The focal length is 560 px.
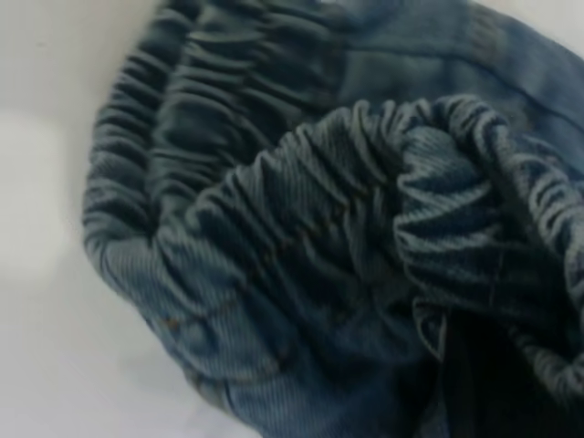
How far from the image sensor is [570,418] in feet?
0.31

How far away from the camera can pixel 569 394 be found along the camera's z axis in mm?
97

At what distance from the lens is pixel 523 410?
8.9cm

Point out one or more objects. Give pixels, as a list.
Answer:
- waistband (301, 228)

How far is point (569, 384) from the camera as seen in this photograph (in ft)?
0.32
